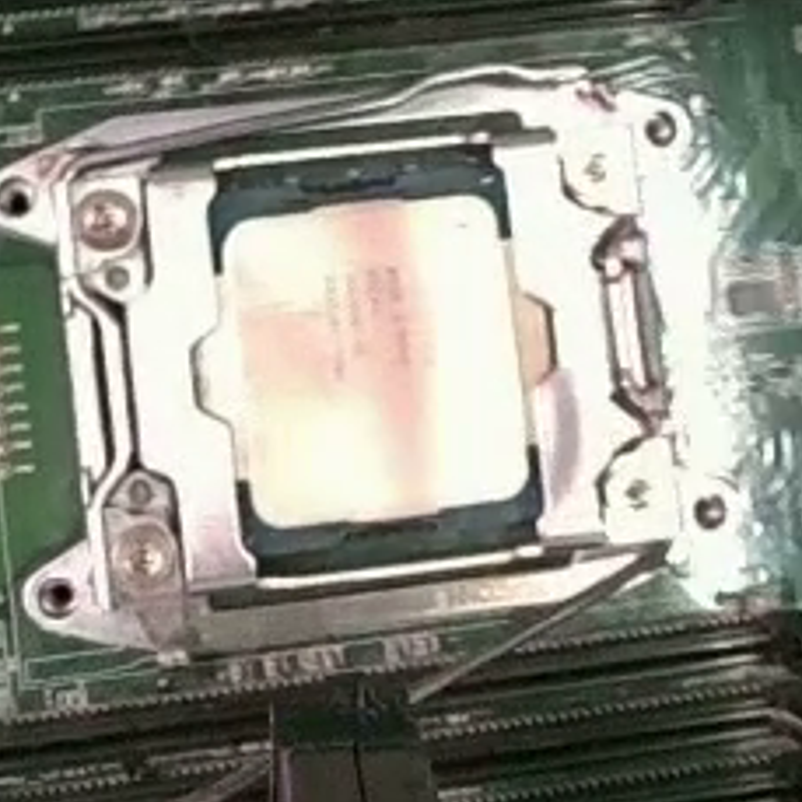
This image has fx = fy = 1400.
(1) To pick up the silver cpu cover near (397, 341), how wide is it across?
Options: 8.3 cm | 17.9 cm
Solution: 8.3 cm
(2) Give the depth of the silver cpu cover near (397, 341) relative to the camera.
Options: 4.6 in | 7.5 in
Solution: 7.5 in
